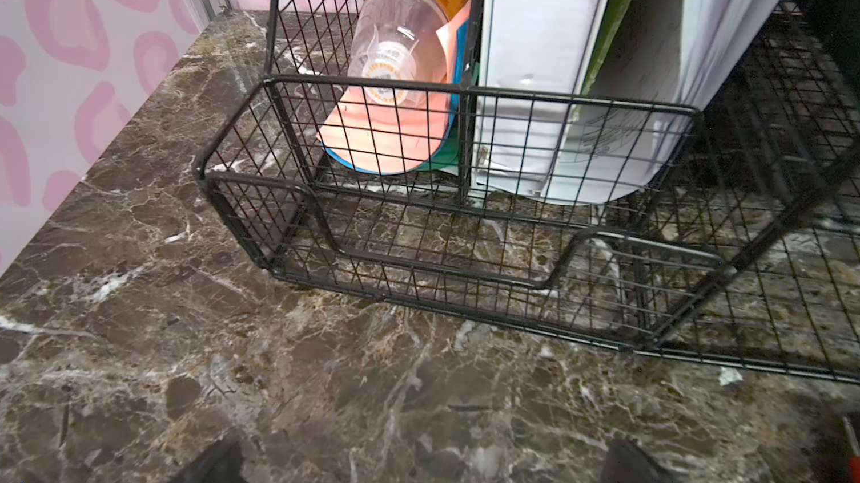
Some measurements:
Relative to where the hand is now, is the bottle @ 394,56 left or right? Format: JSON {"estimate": "left"}
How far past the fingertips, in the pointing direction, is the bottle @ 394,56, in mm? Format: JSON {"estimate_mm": 179}
